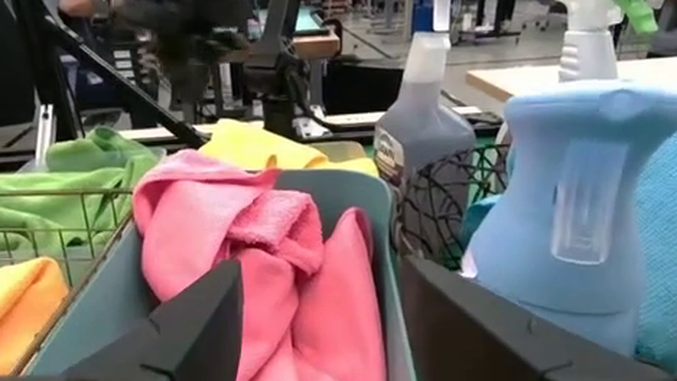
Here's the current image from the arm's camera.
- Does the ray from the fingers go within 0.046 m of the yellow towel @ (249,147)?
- no
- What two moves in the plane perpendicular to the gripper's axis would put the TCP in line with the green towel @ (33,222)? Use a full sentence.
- In gripper coordinates, pointing the fingers straight at the green towel @ (33,222) calls for a shift of 0.219 m to the left and 0.097 m down.
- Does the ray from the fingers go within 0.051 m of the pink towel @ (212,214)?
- no
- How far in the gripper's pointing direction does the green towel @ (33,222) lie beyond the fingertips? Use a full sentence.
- The fingertips would come level with the green towel @ (33,222) after a forward move of 0.279 m.
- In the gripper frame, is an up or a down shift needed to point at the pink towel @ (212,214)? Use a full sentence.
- To aim directly at the pink towel @ (212,214), the end effector must shift, in its own frame, down.
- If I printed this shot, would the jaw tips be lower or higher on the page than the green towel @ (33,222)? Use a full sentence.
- In the shot, the jaw tips appear lower than the green towel @ (33,222).
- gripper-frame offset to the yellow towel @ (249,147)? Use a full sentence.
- Using the gripper's own axes, the move from the fingertips to the yellow towel @ (249,147) is 0.039 m to the left, 0.065 m down and 0.423 m forward.
